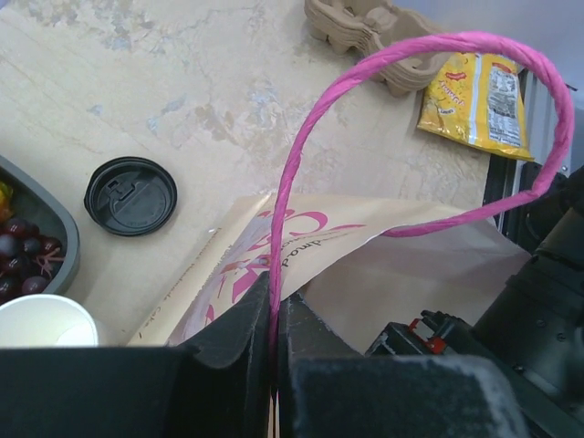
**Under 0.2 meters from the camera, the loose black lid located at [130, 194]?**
no

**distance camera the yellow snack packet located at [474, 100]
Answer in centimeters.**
53.4 centimeters or so.

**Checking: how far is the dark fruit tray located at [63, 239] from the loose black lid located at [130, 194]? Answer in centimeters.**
Approximately 8.0 centimeters.

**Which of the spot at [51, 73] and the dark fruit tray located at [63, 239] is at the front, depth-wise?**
It looks like the dark fruit tray located at [63, 239] is nearer.

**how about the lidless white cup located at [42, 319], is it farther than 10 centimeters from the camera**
yes

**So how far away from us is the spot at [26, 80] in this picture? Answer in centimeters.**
43.5 centimeters, roughly.

